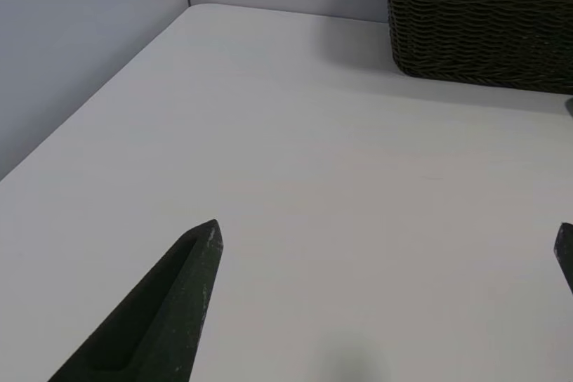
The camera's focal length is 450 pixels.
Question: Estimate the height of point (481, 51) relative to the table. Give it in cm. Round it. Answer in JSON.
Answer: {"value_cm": 3}

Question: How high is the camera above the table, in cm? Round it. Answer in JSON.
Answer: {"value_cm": 18}

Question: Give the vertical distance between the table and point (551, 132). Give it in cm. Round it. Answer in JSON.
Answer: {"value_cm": 0}

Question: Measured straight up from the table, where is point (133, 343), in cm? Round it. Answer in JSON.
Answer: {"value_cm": 11}

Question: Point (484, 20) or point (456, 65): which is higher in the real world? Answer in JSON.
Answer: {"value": "point (484, 20)"}

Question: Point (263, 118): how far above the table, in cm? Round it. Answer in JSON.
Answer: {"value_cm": 0}

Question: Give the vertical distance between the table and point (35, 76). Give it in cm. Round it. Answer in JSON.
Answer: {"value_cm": 3}

